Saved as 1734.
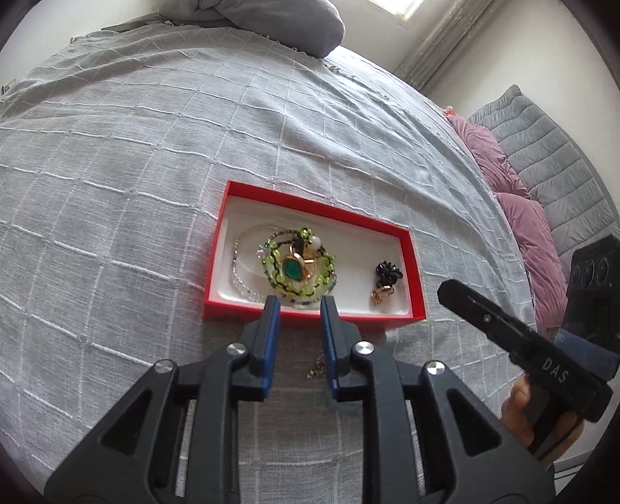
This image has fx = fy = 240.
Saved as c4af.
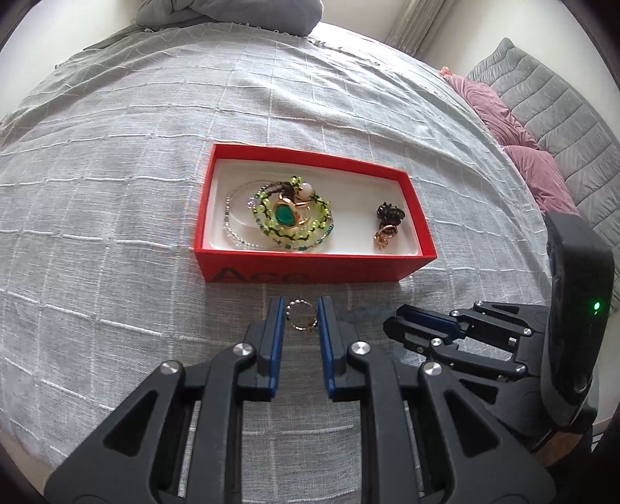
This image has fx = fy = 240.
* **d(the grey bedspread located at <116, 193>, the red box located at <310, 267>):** 201 mm
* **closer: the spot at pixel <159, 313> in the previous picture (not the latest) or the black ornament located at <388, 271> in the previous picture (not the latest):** the spot at pixel <159, 313> in the previous picture (not the latest)
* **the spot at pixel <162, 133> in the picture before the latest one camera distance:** 227 mm
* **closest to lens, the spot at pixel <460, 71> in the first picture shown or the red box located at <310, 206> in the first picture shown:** the red box located at <310, 206> in the first picture shown
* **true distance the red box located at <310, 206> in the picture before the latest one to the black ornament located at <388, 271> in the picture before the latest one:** 87 mm
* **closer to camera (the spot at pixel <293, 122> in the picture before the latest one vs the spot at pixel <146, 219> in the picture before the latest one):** the spot at pixel <146, 219> in the picture before the latest one
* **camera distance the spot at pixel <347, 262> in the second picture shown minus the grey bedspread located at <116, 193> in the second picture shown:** -24 mm
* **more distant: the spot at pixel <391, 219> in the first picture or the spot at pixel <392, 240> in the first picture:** the spot at pixel <391, 219> in the first picture
